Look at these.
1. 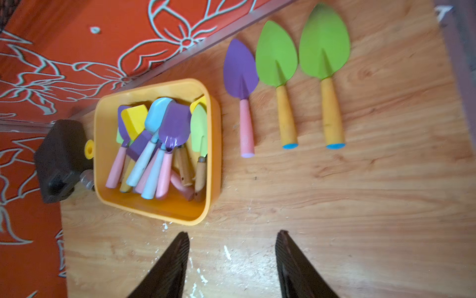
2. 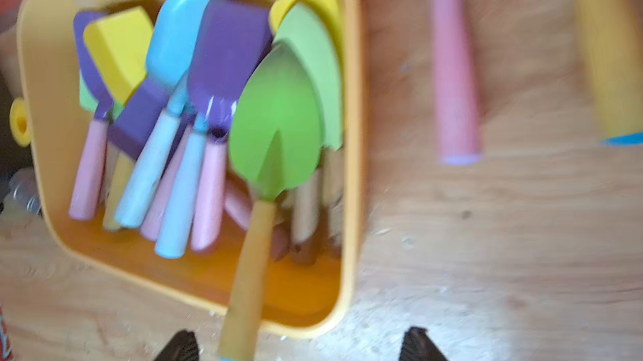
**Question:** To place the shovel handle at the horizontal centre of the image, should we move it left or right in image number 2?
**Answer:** Left

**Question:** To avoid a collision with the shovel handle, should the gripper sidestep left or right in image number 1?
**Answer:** Left

